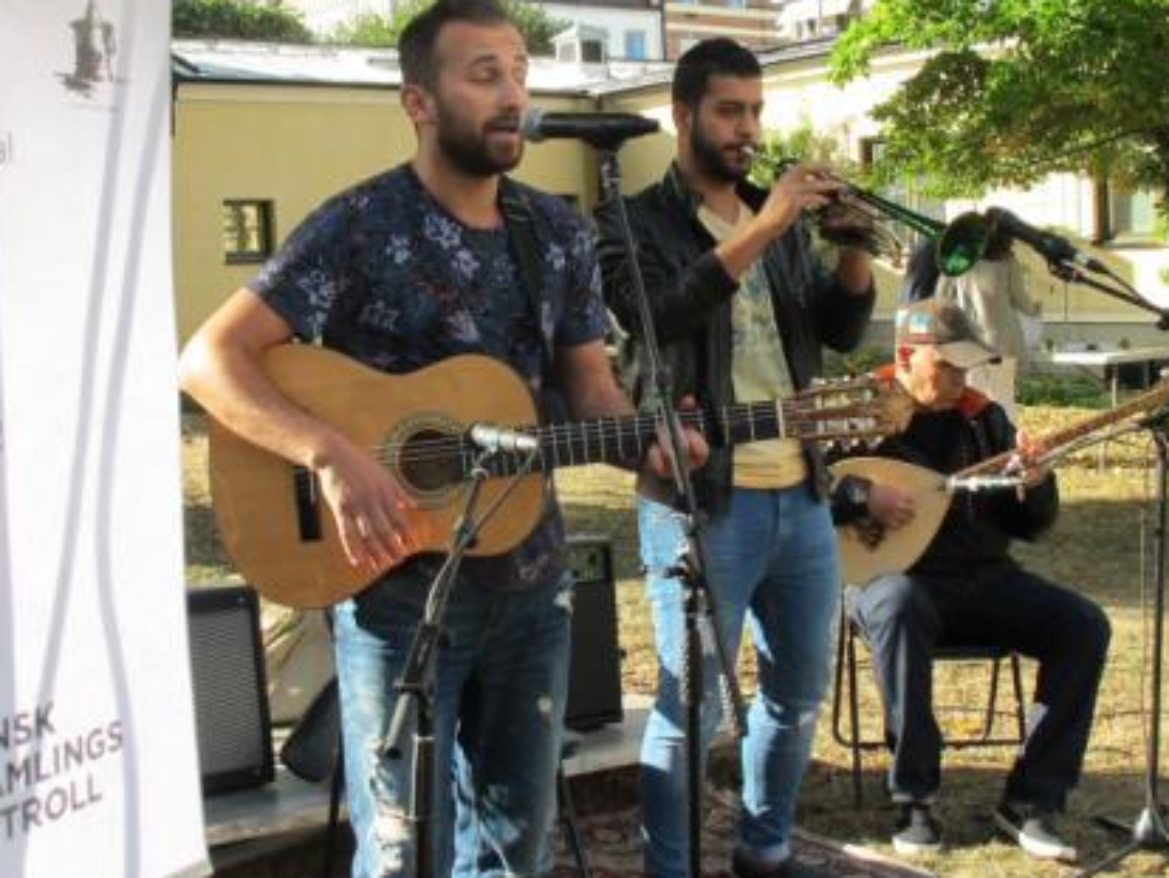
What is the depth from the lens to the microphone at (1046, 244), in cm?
323.4
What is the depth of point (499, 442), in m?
2.689
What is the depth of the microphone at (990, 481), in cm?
474.2
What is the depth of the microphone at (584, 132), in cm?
287.3
